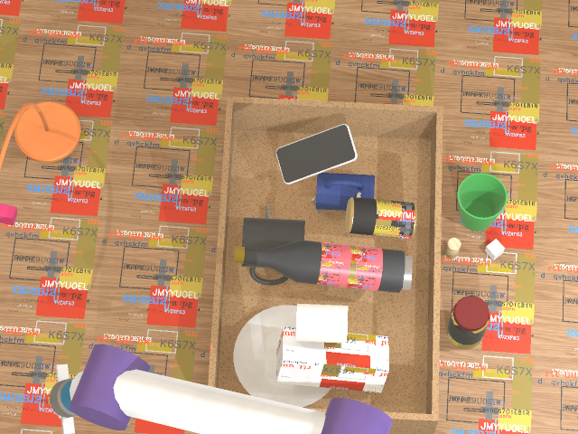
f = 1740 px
Q1. Report the depth value at the bottle located at (x=330, y=264). Reply in plain English.
A1. From where the picture was taken, the bottle located at (x=330, y=264) is about 307 cm away.

Q2. What is the distance between the camera and the spot at pixel (x=330, y=356)? Reply in plain English.
A2. Relative to the camera, the spot at pixel (x=330, y=356) sits at a depth of 305 cm.

Q3. How far from the camera would you say the can located at (x=381, y=218) is? Reply in plain English.
A3. The camera sees the can located at (x=381, y=218) at a depth of 314 cm.

Q4. How far away does the jar located at (x=468, y=322) sit from the point where this was shot? Reply in plain English.
A4. The camera sees the jar located at (x=468, y=322) at a depth of 307 cm.

Q5. The spot at pixel (x=88, y=253) is how far from the cylinder located at (x=452, y=248)? Reply in plain English.
A5. In the real scene, the cylinder located at (x=452, y=248) and the spot at pixel (x=88, y=253) are separated by 67 cm, point to point.

